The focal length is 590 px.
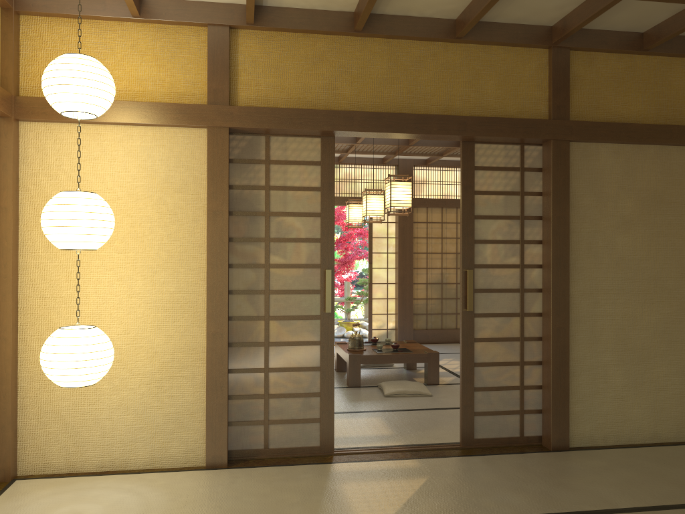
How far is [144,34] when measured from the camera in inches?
152

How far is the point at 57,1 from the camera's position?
146 inches

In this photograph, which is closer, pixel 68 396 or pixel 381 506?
pixel 381 506

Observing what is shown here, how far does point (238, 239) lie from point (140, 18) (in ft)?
5.08

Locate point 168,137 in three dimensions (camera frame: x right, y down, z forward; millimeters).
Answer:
(-1142, -782, 3886)

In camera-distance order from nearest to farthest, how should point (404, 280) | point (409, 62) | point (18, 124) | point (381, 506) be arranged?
point (381, 506) → point (18, 124) → point (409, 62) → point (404, 280)

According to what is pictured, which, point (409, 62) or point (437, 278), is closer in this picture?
point (409, 62)

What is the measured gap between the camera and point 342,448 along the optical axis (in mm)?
4264

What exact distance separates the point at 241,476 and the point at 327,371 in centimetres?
90

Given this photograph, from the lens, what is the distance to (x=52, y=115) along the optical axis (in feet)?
12.2

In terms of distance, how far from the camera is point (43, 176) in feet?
12.3

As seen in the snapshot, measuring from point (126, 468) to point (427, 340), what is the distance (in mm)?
6456

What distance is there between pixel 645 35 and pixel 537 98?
0.93 meters

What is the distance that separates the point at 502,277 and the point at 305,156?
5.55 ft

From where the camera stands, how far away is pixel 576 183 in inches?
171

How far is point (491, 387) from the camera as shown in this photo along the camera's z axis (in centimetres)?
436

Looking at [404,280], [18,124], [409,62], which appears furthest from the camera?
[404,280]

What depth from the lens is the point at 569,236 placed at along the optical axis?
14.0 feet

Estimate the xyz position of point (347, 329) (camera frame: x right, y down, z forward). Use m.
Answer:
(0.10, 1.40, 11.45)

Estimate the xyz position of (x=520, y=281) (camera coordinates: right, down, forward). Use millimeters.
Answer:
(1323, 181, 4404)

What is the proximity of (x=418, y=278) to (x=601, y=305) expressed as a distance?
5.35 metres

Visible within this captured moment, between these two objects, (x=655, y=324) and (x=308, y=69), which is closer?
(x=308, y=69)

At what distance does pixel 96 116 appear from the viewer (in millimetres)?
3178
